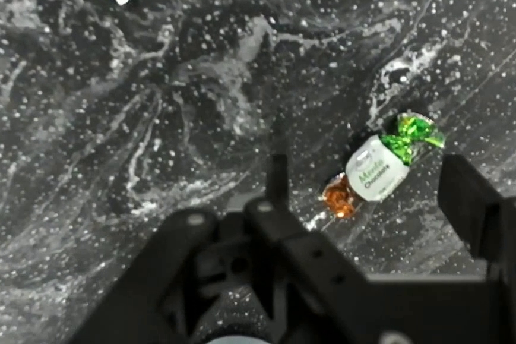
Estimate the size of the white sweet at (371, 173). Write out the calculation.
Physical span ~ 2.2 cm
Edges: (354, 191), (392, 153)
Apparent span = sqrt((392 - 354)**2 + (191 - 153)**2) = 54 px
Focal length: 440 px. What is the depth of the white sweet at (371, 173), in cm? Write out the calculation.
Distance = focal length * physical span / apparent span = 440 * 2.2 / 54 = 17.9 cm
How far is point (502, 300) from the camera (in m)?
0.09
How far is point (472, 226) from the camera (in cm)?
13.8
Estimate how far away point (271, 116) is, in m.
0.17
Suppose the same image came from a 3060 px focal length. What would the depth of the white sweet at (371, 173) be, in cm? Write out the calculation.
Distance = focal length * physical span / apparent span = 3060 * 2.2 / 54 = 124.7 cm
